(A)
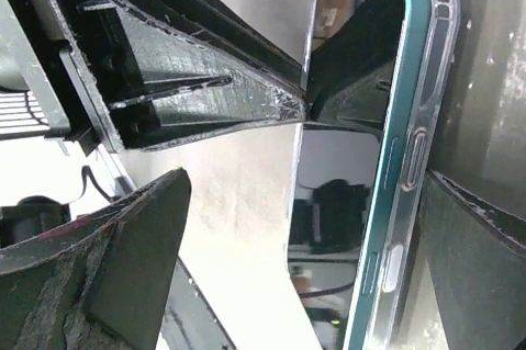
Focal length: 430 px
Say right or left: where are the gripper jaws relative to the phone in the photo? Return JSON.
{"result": "left"}
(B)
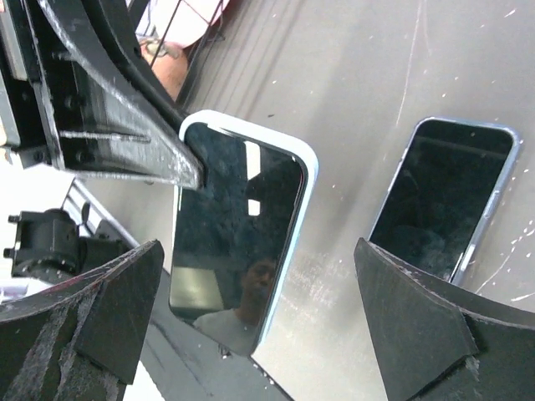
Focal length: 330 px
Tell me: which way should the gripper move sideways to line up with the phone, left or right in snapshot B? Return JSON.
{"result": "right"}
